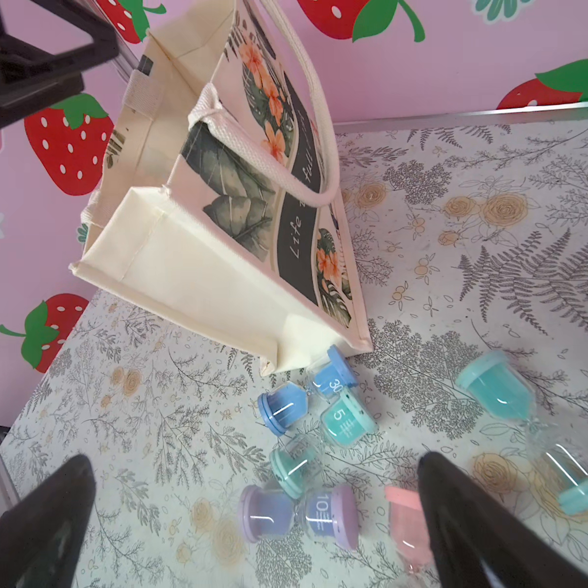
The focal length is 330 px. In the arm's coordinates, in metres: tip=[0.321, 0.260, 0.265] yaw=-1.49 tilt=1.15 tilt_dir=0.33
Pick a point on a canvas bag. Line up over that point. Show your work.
Canvas bag: at (215, 243)
Going straight down, the gripper lands at: (392, 518)
Gap right in the image ≈ -0.045 m
Gap up in the image ≈ 0.128 m
Image right, in the arm's axes = (cos(yaw), sin(yaw)) = (cos(-1.49), sin(-1.49)) = (0.081, -0.997)
Image up, in the arm's axes = (-sin(yaw), cos(yaw)) = (0.997, 0.081)
Move = gap right · image right + gap up · image up = -0.045 · (0.081, -0.997) + 0.128 · (0.997, 0.081) = (0.124, 0.055) m
New position = tip + move = (0.321, 0.260) + (0.124, 0.055) = (0.445, 0.315) m
Length of the move = √(0.124² + 0.055²) = 0.136 m
Lined up already (within 0.02 m)? 0.136 ≥ 0.02, so no
